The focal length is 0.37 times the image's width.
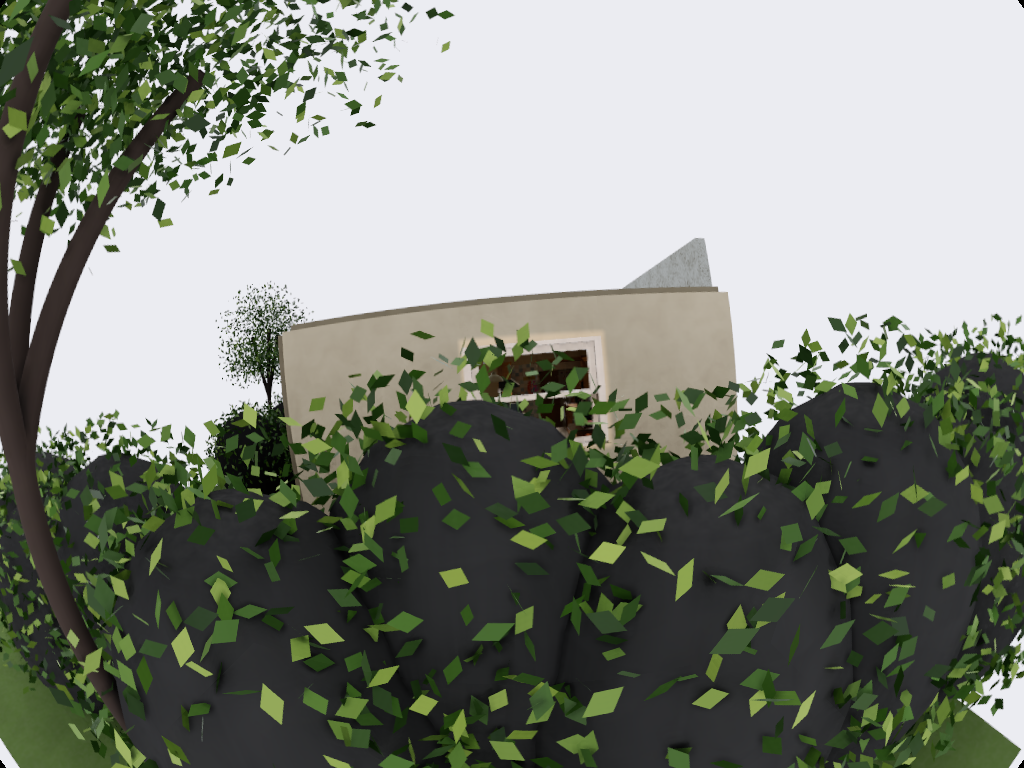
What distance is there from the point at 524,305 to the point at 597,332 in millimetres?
782

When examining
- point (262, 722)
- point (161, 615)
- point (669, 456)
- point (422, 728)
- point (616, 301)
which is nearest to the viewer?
point (262, 722)

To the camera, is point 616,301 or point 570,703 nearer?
point 570,703

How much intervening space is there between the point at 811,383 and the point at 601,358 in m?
2.829

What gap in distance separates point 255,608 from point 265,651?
0.113 meters

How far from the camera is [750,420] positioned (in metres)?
1.110

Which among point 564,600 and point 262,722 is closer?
point 262,722

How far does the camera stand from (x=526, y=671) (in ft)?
2.748

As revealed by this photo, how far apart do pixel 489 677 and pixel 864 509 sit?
1.185m

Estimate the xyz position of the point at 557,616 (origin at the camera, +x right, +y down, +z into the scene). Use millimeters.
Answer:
(124, 636, 910)

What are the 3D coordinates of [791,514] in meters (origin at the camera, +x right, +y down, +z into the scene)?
(0.779, 0.364, 0.826)

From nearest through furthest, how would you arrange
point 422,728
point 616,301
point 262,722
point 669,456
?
point 262,722 < point 422,728 < point 669,456 < point 616,301

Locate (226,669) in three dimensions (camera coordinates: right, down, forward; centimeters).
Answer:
(-67.6, 67.6, 54.2)

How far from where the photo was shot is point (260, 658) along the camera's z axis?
60.9 centimetres

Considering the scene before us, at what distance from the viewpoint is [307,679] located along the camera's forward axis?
63.1 cm

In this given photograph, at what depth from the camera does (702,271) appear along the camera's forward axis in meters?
6.125

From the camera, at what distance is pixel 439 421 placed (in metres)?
1.303

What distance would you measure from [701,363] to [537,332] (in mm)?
1818

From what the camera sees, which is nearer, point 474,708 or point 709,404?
point 474,708

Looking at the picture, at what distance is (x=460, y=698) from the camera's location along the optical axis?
788 mm

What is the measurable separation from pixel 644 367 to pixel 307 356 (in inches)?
141.48

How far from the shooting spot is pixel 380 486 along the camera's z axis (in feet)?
3.698

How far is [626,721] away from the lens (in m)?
0.654
